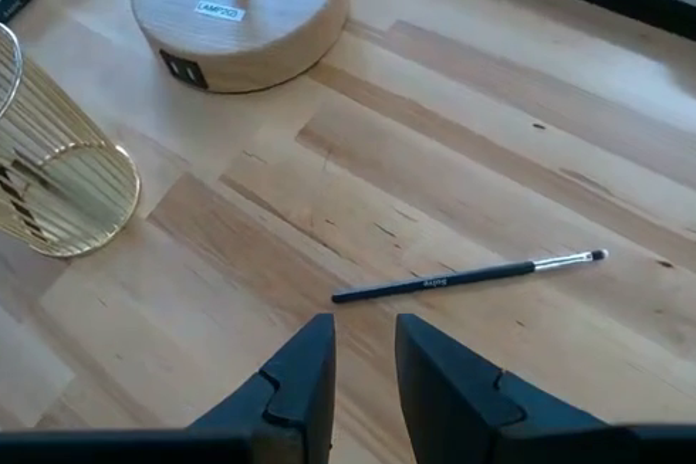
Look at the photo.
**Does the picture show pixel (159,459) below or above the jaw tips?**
below

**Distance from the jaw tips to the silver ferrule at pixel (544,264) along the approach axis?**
around 12.9 cm

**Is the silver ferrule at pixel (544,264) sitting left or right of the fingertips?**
right

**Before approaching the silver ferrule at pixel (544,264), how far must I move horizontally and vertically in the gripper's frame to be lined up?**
right: 10.3 cm and down: 3.6 cm

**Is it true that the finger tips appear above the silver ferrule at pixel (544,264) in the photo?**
no

